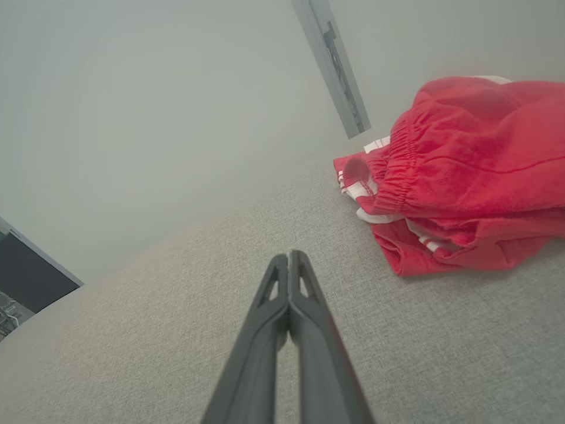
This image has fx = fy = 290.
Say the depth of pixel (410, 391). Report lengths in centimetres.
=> Depth: 15.7 cm.
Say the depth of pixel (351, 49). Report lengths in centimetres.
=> Depth: 64.7 cm.
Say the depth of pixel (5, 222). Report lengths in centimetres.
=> Depth: 77.1 cm.
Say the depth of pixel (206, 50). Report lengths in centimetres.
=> Depth: 62.5 cm.
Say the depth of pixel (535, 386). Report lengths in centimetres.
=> Depth: 13.2 cm.
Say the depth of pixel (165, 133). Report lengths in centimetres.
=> Depth: 70.5 cm.
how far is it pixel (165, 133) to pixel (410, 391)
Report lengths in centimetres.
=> It comes to 71.4 cm.
